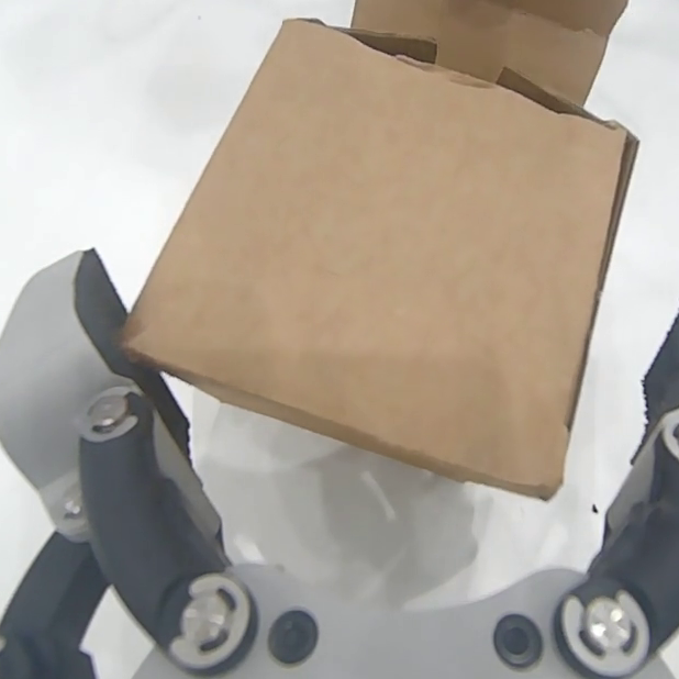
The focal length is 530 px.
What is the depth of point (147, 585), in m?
0.06
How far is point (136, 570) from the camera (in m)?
0.07
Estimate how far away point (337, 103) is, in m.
0.11
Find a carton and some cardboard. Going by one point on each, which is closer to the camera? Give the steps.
Carton: pixel (381, 265), depth: about 10.0 cm
Cardboard: pixel (543, 28), depth: about 15.1 cm
Comparison: 10.0 < 15.1
Closer to the camera: carton
